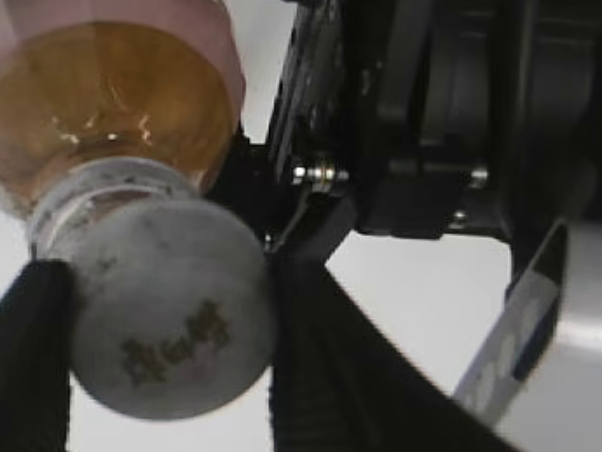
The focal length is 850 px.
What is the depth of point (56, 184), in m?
0.146
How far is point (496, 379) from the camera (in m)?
0.147
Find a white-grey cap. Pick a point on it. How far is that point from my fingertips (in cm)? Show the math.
Where the fingertips would meet: pixel (175, 332), depth ≈ 12.1 cm
White-grey cap: pixel (173, 309), depth ≈ 11.0 cm
Ahead = object depth - fingertip depth = 11.0 - 12.1 = -1.1 cm
Right of the fingertips ≈ 0.0 cm
Down from the fingertips ≈ -0.5 cm
Distance = sqrt(ahead^2 + right^2 + down^2) = sqrt((-1.1)^2 + 0.0^2 + (-0.5)^2) = 1.2 cm
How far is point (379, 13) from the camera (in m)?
0.169
